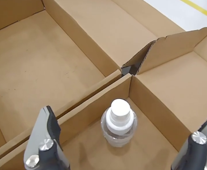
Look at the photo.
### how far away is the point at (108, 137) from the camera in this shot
Depth: 15.4 centimeters.

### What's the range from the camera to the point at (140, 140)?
It's 21.8 centimeters away.

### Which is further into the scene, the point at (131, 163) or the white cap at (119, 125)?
The point at (131, 163) is the farther one.

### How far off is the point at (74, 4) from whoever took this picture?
32.1 centimeters from the camera.

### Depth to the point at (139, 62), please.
The point at (139, 62) sits about 20.5 centimeters away.

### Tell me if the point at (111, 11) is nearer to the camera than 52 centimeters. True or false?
True

